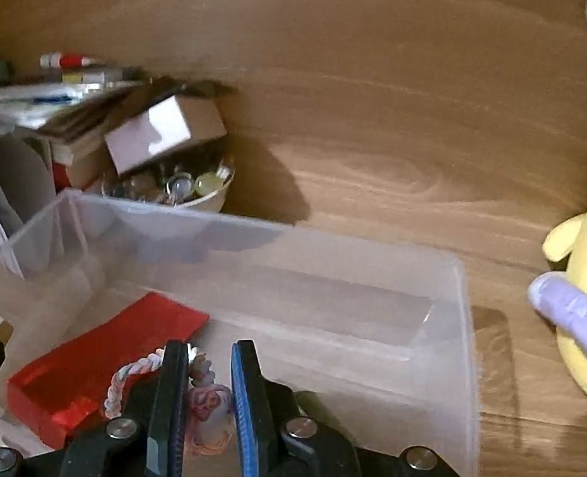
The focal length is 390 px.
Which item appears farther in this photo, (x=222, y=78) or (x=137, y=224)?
(x=222, y=78)

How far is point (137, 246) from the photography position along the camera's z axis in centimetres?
24.7

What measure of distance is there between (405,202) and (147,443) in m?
0.29

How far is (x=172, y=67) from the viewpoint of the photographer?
1.001 feet

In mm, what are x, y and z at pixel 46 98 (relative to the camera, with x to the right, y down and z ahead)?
(-174, -107, 229)

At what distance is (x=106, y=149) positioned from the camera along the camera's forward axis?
0.938 feet

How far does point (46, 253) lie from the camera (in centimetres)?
21.6

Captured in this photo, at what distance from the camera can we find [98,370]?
18.4 centimetres

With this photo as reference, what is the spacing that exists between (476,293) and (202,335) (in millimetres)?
217

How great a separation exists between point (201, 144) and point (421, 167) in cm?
18.1

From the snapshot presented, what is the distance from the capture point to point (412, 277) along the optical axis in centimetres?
21.4

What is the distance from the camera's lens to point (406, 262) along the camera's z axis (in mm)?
208

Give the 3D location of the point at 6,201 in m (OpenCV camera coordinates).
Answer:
(-0.206, -0.030, 0.227)

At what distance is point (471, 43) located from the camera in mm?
237

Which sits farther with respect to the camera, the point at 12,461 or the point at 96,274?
the point at 96,274

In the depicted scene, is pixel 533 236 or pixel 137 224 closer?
pixel 137 224

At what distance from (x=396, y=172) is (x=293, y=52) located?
0.411 ft

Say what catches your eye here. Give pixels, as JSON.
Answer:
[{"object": "bracelet", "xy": [141, 367]}]
